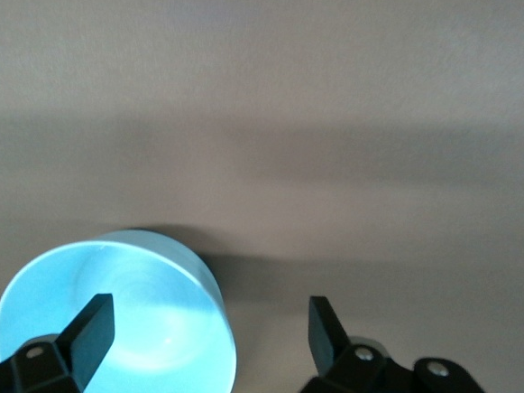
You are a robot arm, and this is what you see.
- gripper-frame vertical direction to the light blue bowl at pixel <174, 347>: down
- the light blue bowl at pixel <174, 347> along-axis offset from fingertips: 4.4 centimetres
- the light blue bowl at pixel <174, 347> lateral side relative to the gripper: left
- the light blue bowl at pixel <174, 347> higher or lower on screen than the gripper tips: lower
